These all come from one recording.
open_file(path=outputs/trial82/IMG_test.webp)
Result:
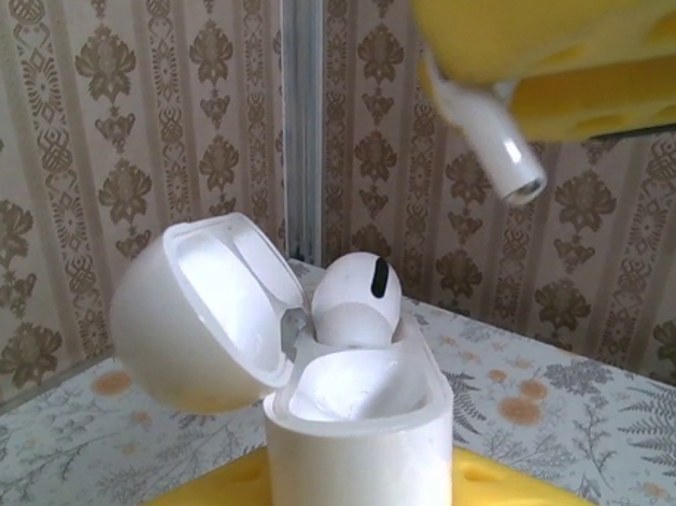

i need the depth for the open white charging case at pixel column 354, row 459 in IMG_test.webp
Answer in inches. Close to 2.2 inches.
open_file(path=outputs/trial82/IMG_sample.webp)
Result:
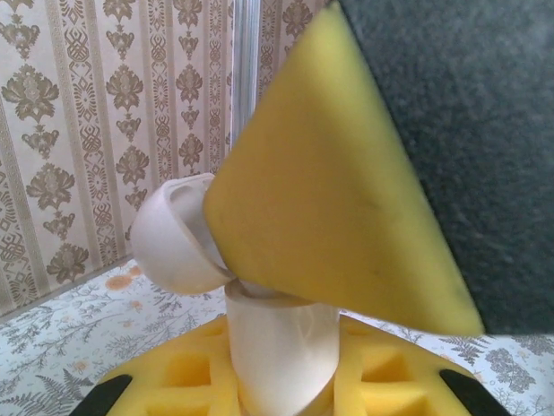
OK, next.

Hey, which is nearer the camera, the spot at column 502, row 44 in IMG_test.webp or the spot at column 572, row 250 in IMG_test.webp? The spot at column 502, row 44 in IMG_test.webp is nearer the lens.
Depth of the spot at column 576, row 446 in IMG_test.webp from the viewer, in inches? Roughly 20.1 inches.
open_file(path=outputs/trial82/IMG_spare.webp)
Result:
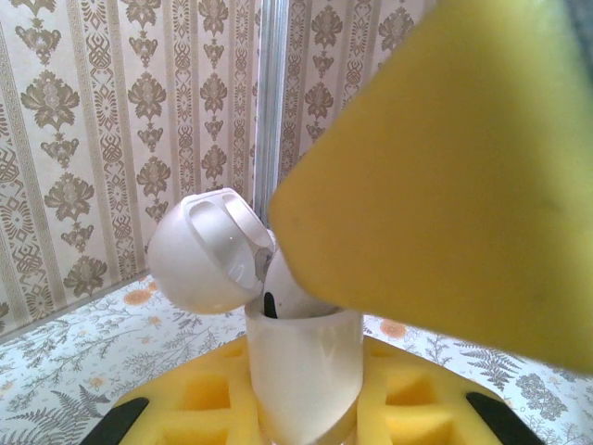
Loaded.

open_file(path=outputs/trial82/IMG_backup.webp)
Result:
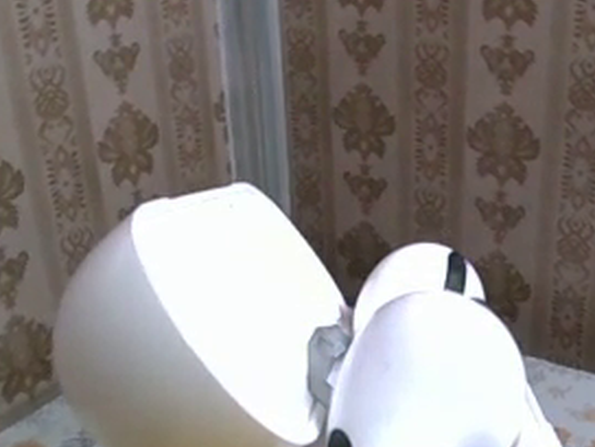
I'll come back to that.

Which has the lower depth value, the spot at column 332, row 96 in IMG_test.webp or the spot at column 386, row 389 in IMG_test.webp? The spot at column 386, row 389 in IMG_test.webp is closest.
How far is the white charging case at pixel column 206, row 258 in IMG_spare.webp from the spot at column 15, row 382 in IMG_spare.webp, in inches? That's roughly 20.5 inches.
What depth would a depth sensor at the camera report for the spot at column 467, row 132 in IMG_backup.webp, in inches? Somewhere near 29.1 inches.
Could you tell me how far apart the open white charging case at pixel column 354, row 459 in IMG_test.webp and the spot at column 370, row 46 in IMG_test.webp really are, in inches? approx 29.4 inches
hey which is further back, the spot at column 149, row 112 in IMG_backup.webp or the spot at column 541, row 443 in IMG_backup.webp The spot at column 149, row 112 in IMG_backup.webp.
